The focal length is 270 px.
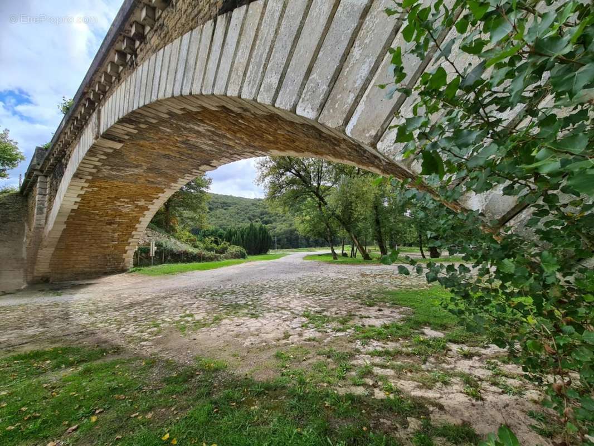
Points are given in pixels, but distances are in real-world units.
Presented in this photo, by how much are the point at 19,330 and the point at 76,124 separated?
5412 millimetres

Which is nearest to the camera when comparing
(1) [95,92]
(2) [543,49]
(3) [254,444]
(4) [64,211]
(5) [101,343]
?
(2) [543,49]

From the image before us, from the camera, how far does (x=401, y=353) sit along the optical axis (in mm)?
3197

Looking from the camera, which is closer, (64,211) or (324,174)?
(64,211)

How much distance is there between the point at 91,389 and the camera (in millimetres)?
2654

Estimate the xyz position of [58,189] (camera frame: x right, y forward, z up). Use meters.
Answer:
(-8.07, 8.98, 1.12)

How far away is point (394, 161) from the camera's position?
1.53 m

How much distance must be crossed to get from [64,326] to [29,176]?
32.5 ft

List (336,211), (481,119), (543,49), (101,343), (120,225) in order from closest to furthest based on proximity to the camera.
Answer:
(543,49), (481,119), (101,343), (120,225), (336,211)

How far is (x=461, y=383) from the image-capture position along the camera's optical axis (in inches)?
99.3

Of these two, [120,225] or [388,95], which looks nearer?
[388,95]

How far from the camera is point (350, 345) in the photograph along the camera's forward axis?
3.50 metres

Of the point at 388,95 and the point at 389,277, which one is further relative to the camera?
the point at 389,277

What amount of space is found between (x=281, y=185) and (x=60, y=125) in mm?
12739

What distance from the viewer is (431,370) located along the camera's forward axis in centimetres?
279

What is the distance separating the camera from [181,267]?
49.4 ft

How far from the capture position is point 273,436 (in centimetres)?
191

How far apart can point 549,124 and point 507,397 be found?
2669 mm

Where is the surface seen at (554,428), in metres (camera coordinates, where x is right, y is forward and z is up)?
(1.83, 1.88, -1.46)

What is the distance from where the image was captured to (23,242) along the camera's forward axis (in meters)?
11.7

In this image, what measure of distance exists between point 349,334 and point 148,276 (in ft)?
37.0

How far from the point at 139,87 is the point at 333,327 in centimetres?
513

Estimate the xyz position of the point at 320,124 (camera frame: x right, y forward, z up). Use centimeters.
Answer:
(18, 204, 76)
